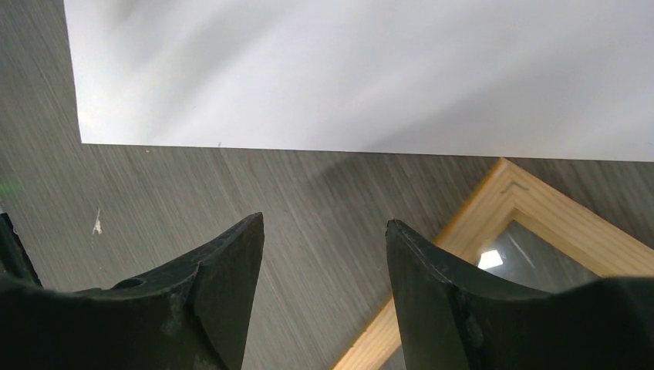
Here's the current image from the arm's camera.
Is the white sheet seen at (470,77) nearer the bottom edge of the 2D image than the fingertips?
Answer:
No.
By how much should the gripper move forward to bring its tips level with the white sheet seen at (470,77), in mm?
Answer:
About 52 millimetres along the axis.
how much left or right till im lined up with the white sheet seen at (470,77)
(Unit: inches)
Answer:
Approximately 2.6 inches to the right.
